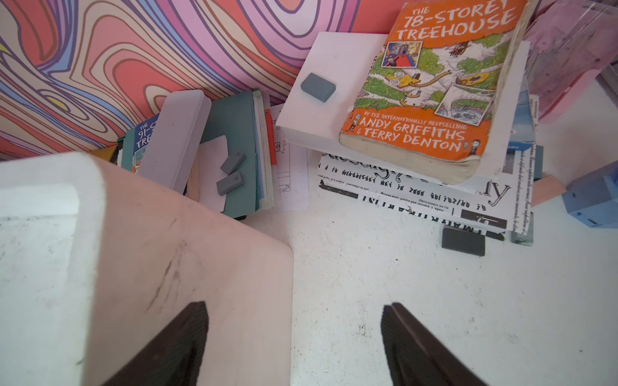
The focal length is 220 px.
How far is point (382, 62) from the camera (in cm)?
25.9
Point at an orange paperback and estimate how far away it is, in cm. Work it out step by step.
Position in the image: (423, 105)
Edge pixels: (379, 53), (498, 86)
Apparent size = √((498 − 379)² + (86 − 53)²) = 123 px
Real size ≈ 12.6 cm
Depth = focal length × real size ÷ apparent size = 220 × 12.6 ÷ 123 = 22.5 cm
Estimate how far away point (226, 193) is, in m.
0.367
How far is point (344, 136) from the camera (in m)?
0.243
